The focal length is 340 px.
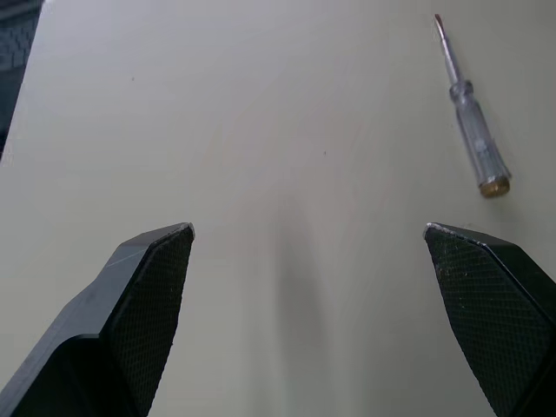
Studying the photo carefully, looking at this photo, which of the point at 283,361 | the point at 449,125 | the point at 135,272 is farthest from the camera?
the point at 449,125

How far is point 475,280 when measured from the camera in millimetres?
76

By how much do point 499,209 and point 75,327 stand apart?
0.172 metres

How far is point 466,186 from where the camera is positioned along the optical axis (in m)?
0.163

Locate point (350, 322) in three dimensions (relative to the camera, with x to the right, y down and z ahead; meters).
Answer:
(0.030, 0.049, 0.144)

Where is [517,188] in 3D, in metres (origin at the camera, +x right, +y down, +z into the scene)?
(0.114, -0.009, 0.162)

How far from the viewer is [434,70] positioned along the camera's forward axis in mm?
192

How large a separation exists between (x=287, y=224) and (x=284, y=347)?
0.184 feet

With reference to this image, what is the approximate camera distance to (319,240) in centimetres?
16.2

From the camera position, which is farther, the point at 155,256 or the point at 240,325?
the point at 240,325

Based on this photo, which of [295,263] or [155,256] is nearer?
[155,256]

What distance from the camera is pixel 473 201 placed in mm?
160

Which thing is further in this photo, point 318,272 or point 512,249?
point 318,272

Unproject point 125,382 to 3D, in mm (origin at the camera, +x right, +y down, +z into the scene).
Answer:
(-27, 31, 59)

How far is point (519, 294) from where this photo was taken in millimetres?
62

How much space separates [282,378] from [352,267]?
0.055 meters

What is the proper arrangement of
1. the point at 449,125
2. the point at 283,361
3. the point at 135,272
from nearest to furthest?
the point at 135,272 → the point at 283,361 → the point at 449,125

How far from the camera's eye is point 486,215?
0.157 m

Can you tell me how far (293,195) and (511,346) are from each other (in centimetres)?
12.0

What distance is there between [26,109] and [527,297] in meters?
0.292

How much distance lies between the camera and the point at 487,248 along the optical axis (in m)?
0.073

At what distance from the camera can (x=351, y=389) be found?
0.435ft
